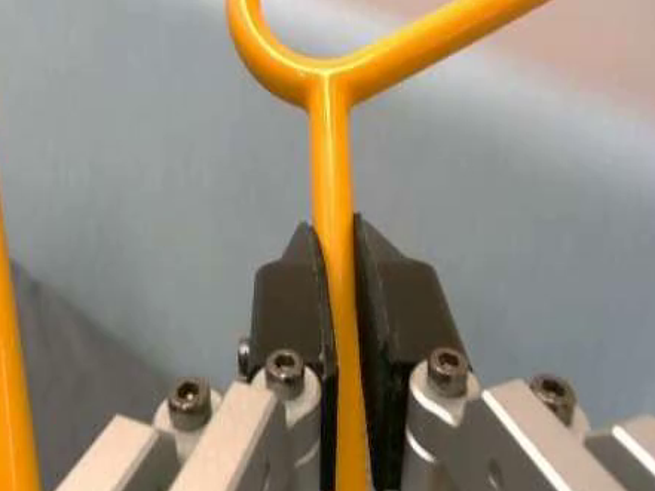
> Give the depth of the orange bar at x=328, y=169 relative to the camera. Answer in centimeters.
14.3 cm
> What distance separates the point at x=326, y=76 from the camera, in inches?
5.9 in
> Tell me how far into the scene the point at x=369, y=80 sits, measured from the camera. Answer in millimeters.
155 mm
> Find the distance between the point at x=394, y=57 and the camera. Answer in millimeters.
154 mm
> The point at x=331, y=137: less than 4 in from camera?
no
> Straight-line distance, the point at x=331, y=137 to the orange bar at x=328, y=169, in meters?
0.008 m
